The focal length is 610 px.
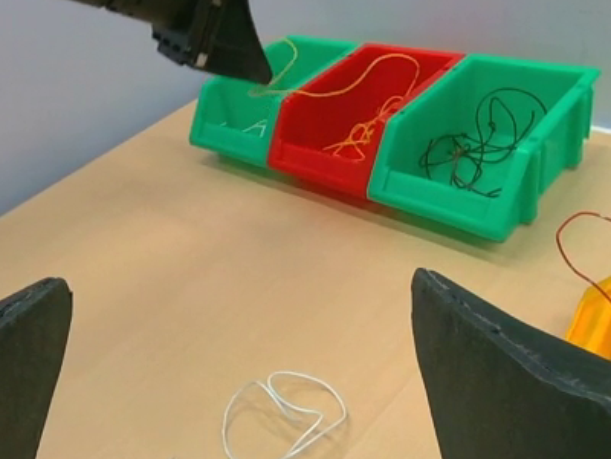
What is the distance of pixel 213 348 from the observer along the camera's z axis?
1.472ft

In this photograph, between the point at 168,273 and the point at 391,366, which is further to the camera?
the point at 168,273

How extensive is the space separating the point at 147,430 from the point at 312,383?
115mm

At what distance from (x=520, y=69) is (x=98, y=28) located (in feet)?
1.661

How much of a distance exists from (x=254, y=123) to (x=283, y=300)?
11.52 inches

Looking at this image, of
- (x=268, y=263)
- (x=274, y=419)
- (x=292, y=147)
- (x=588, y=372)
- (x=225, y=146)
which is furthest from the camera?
(x=225, y=146)

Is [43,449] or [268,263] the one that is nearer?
[43,449]

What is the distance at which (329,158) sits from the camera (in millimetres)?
543

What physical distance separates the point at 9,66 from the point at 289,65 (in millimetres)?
329

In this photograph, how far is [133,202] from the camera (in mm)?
637

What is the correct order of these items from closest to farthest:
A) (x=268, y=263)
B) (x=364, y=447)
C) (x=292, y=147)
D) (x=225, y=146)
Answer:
(x=364, y=447)
(x=268, y=263)
(x=292, y=147)
(x=225, y=146)

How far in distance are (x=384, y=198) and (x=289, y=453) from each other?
0.225m

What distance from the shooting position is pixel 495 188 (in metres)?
0.526

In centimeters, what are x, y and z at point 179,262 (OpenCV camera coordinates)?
(-11.4, 3.0, 53.8)

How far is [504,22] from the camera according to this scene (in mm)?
595

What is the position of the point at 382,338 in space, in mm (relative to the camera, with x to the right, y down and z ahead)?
(53, 76, 428)

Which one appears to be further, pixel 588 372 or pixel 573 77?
pixel 573 77

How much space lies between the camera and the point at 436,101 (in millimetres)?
540

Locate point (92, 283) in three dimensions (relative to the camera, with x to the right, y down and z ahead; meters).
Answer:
(-0.194, 0.049, 0.537)

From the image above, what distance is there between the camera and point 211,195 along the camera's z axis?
24.39 inches

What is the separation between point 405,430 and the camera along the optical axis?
36.9cm

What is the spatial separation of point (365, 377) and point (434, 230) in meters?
0.158

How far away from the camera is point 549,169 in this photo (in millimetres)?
493
